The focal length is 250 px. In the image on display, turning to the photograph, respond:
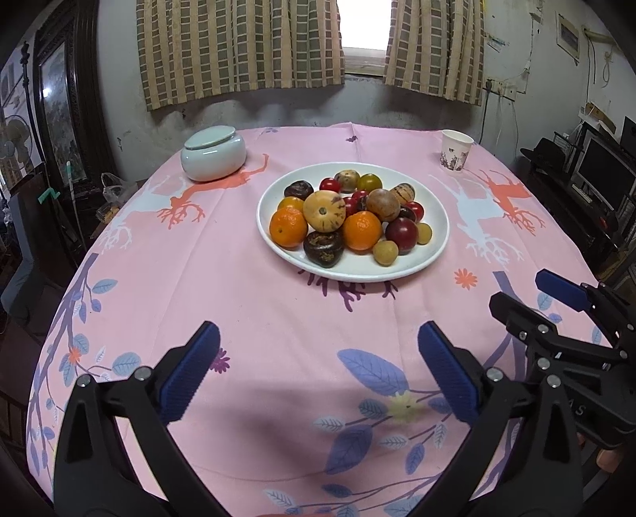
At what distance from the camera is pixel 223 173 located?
16.97 inches

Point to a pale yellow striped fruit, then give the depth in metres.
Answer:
(324,210), 0.253 metres

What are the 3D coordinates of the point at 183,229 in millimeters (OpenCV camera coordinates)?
(-203, -35, 327)

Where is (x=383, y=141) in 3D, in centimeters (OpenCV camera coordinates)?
(15.9, -26.8, 53.5)

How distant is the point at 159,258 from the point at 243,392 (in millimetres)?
217

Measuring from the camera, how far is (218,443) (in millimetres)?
145

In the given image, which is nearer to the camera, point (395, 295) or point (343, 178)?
point (395, 295)

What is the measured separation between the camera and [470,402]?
0.053m

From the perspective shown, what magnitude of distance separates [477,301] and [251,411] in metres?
0.266

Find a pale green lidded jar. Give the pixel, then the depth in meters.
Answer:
(213, 153), 0.397 meters

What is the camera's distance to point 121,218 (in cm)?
34.0

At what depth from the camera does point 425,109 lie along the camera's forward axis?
921 millimetres

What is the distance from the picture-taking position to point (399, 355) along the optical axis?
0.672ft

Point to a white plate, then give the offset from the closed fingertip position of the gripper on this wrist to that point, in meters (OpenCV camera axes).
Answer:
[435, 254], offset (0.128, -0.032, 0.113)

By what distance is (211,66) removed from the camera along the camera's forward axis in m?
0.755

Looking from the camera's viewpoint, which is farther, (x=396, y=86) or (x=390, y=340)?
(x=396, y=86)

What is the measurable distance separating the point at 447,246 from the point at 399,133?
42.8 cm

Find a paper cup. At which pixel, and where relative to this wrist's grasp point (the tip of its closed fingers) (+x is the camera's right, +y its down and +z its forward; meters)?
(456, 152), offset (0.285, -0.239, 0.281)

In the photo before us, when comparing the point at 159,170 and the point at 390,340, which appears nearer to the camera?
the point at 390,340

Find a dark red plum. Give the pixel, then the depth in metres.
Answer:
[402, 235], 0.267 metres

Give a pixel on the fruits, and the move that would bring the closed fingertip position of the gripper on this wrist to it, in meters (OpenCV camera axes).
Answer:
[351,220], offset (0.039, -0.070, 0.141)

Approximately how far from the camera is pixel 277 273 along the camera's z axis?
277 mm

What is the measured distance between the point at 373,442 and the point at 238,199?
0.373 meters
